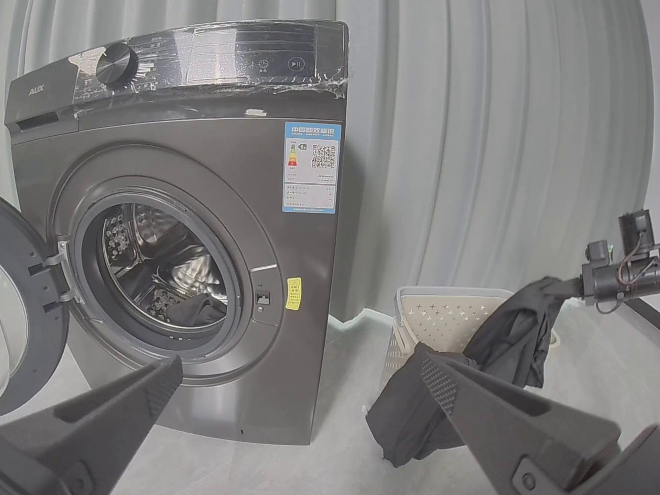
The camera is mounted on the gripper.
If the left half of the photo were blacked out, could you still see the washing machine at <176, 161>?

no

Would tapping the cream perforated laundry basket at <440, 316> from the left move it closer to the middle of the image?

no

